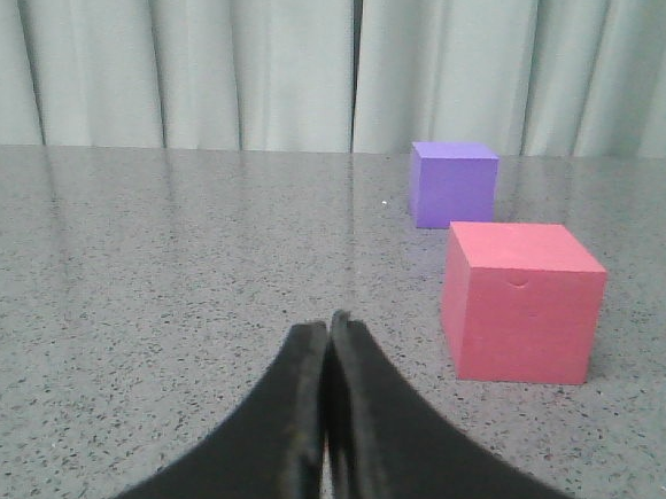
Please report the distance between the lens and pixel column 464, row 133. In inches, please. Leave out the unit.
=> 27.9
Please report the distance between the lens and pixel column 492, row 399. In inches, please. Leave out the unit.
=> 10.3
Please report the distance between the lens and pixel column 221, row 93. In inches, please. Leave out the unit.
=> 27.4
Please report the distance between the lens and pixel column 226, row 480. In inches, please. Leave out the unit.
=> 2.6
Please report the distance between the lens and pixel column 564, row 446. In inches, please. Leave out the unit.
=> 9.3
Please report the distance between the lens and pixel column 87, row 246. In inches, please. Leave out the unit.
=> 16.7
